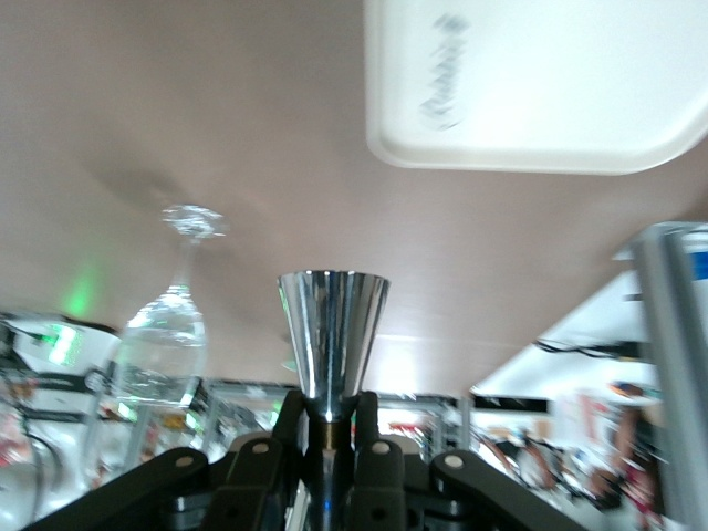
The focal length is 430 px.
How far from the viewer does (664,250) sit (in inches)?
15.94

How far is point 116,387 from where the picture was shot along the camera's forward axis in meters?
0.358

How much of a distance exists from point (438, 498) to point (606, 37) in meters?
0.257

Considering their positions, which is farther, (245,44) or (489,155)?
(489,155)

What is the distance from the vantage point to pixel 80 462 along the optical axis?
913mm

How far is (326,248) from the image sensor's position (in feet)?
1.692

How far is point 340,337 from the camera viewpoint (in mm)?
138

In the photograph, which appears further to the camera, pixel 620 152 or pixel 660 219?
pixel 660 219

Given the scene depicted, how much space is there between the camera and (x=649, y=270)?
0.411 meters

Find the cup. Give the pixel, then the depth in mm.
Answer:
[332,332], 137 mm

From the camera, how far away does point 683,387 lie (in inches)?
14.12

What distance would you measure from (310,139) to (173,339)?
0.219 meters

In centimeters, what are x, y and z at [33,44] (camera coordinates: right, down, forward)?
(-20.6, -14.3, 27.1)

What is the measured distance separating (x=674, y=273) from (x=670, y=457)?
162 mm

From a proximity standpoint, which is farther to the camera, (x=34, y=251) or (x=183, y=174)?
(x=34, y=251)

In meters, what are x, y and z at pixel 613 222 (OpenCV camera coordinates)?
(0.250, -0.046, 0.416)

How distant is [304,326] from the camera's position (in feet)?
0.459

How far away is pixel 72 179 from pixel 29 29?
0.179 m
